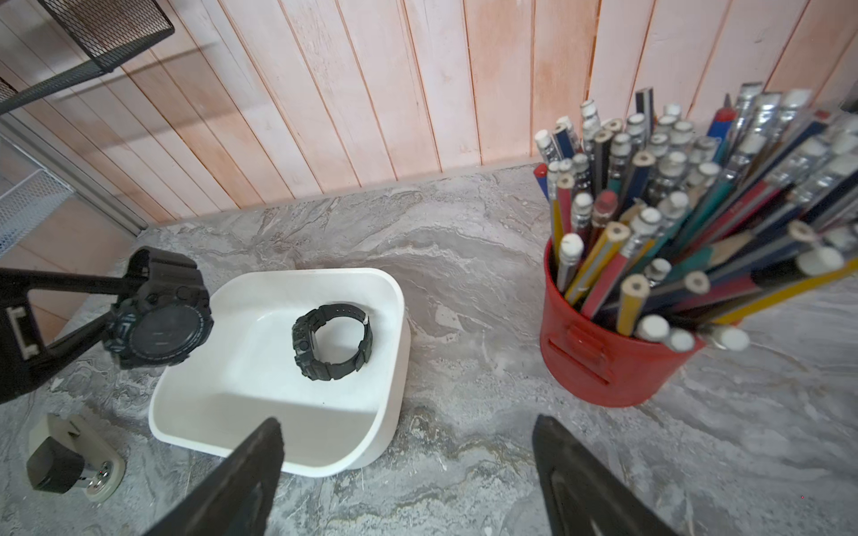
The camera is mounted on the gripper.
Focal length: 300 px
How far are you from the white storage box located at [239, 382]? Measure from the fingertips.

The white storage box sits 12.9 inches from the gripper's fingertips.

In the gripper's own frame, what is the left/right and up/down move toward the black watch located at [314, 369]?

To center the black watch located at [314, 369] on the tool axis, the gripper moves 3.8 inches left and 5.0 inches down.

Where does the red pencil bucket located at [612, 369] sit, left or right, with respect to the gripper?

The red pencil bucket is positioned to the gripper's right.

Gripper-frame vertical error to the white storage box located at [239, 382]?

The up/down move of the end effector in its own frame that lines it up with the white storage box located at [239, 382] is 7.1 inches down.

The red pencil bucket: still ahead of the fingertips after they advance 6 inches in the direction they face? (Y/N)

N

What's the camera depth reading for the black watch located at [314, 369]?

The black watch located at [314, 369] is at a depth of 11.4 inches.

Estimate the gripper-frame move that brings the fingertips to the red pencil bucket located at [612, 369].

In the gripper's frame, the offset from the fingertips to the red pencil bucket located at [612, 369] is 4.7 inches right, 1.8 inches down and 2.9 inches forward.

